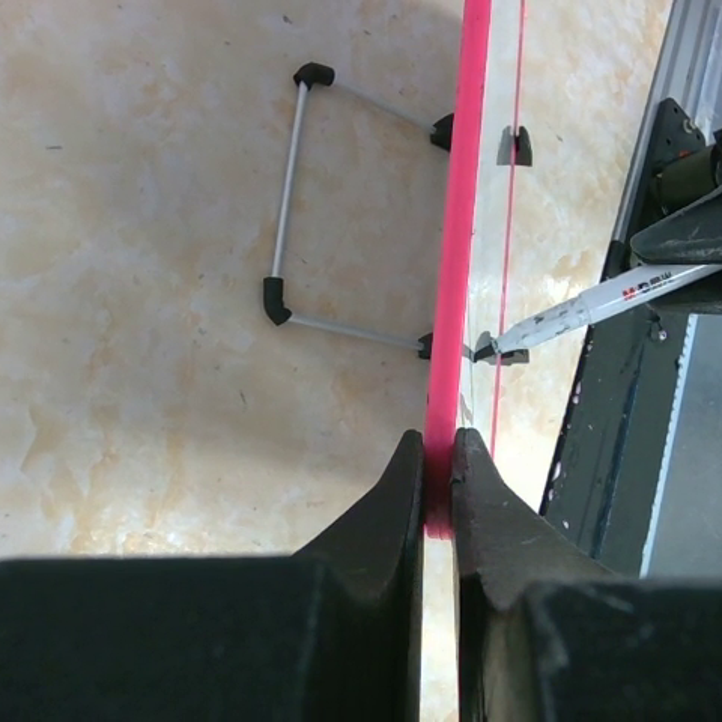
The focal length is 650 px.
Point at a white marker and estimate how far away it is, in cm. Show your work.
Pixel: (646, 282)
Edge pixels: (492, 346), (690, 265)
Apparent size = √((690 − 492)² + (346 − 265)²) = 214 px
Real size ≈ 6.0 cm
Distance from the camera = focal length × real size ÷ apparent size = 650 × 6.0 ÷ 214 = 18.2 cm
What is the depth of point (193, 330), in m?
0.325
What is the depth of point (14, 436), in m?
0.274
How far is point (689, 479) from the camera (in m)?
0.578
